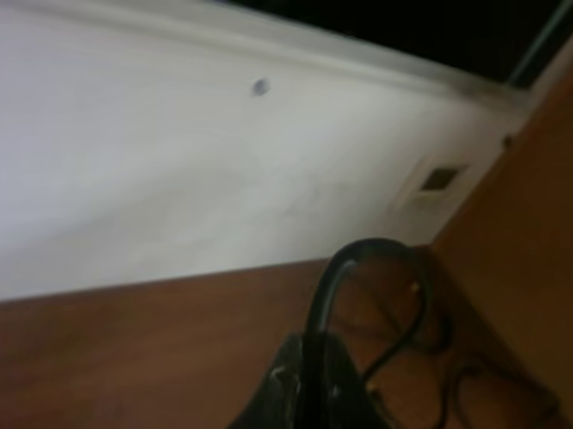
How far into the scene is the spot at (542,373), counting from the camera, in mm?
704
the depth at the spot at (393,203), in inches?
28.4
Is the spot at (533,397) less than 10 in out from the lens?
no
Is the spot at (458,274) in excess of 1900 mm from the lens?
no
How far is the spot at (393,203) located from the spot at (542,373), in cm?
44.2
